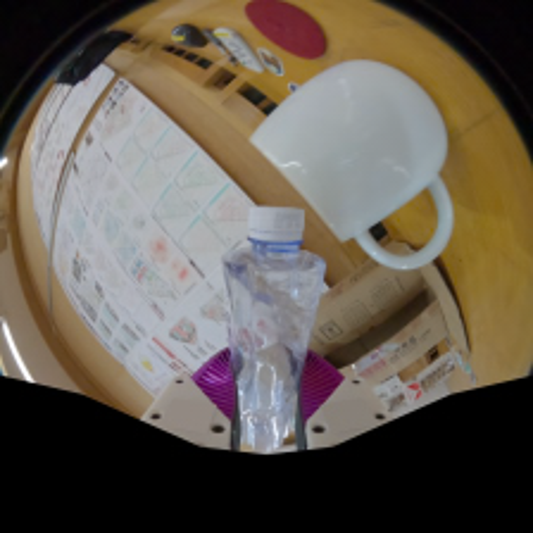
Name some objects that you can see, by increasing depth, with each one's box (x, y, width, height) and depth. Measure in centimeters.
1. white mug: [250, 59, 204, 210], 7.0 cm
2. cardboard box: [309, 259, 165, 134], 35.7 cm
3. white printed poster: [55, 79, 197, 316], 52.3 cm

